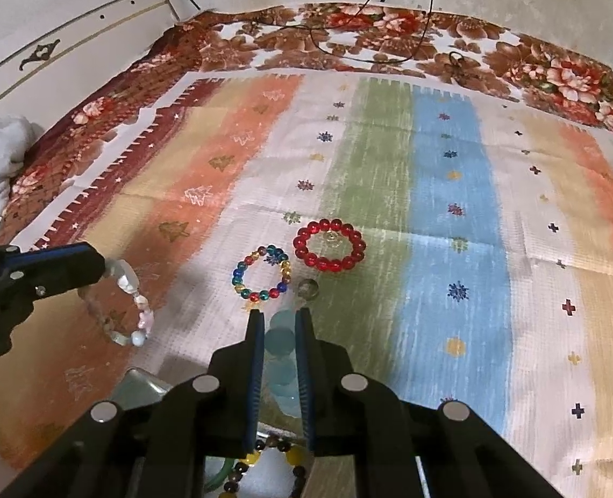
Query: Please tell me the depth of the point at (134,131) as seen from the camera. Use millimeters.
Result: 548 millimeters.
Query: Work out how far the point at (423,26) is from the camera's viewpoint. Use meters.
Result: 0.742 meters.
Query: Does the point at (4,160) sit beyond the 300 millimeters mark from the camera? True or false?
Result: True.
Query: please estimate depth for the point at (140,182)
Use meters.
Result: 0.444 meters.
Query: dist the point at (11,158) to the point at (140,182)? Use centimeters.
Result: 33.2 centimeters.
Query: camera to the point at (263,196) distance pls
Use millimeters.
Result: 403 millimeters.
